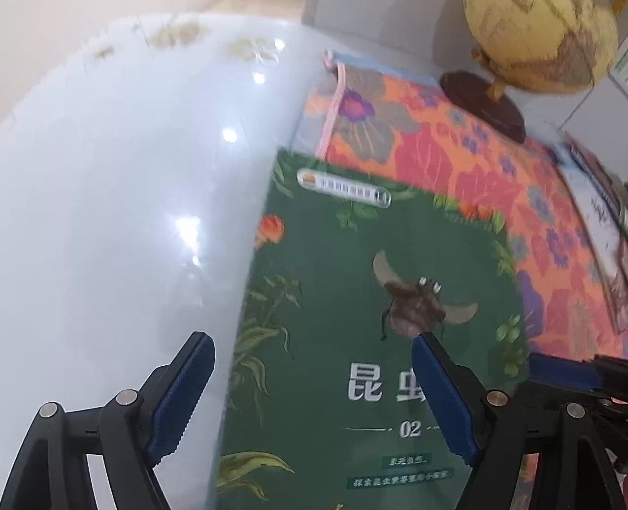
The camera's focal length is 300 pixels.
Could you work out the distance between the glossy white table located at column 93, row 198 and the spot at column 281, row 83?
~19.6 cm
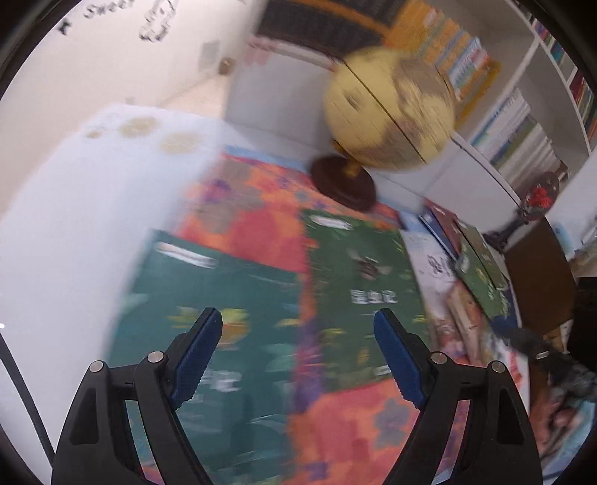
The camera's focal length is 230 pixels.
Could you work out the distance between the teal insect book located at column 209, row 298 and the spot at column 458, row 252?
~45.1 cm
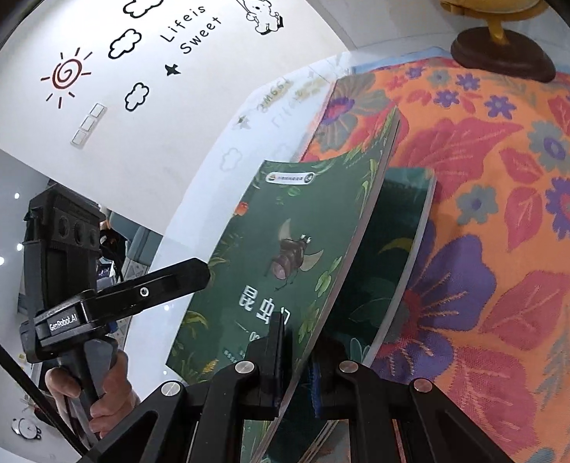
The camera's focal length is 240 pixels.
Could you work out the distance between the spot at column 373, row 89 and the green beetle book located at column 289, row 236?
~18.6 cm
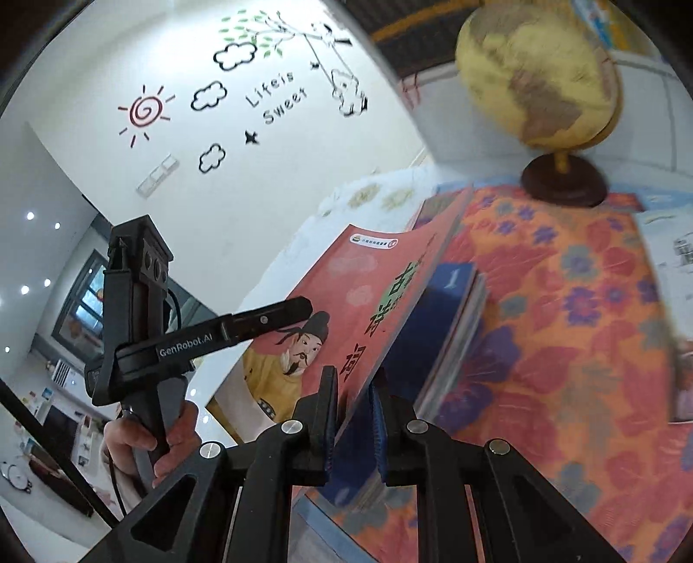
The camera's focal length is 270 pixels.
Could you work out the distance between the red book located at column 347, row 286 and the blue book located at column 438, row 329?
~7.8 cm
